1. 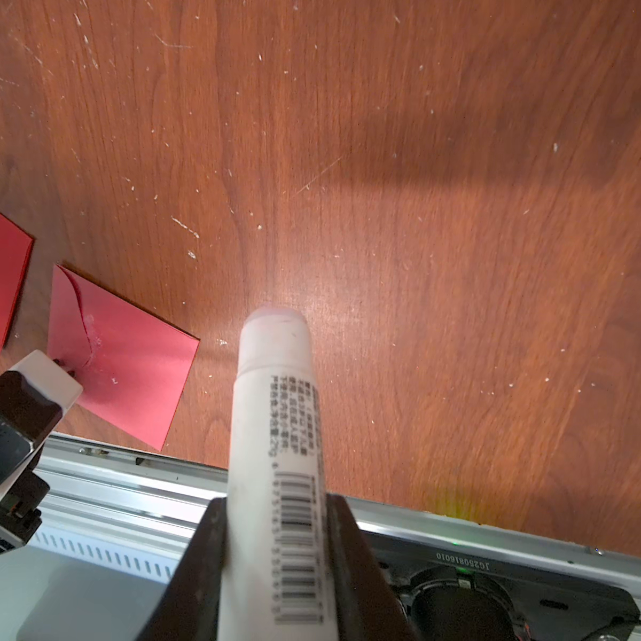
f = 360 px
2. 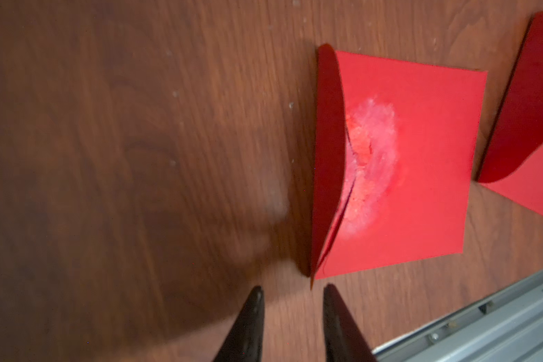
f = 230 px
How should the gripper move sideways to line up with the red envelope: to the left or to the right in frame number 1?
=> Left
